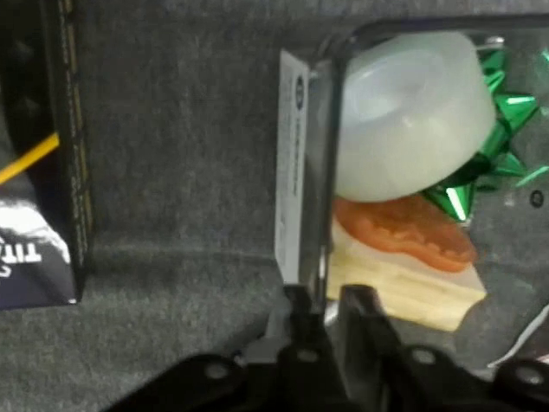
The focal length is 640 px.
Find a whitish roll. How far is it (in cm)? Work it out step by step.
Location: (418, 104)
Edges: (416, 34), (416, 191)
Size in the image = 191 − 34 = 157 px
Actual size ≈ 4.8 cm
Depth = focal length × actual size ÷ size in the image = 640 × 4.8 ÷ 157 = 19.6 cm
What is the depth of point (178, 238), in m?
0.24
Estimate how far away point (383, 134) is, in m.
0.19
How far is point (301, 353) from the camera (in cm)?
12.8
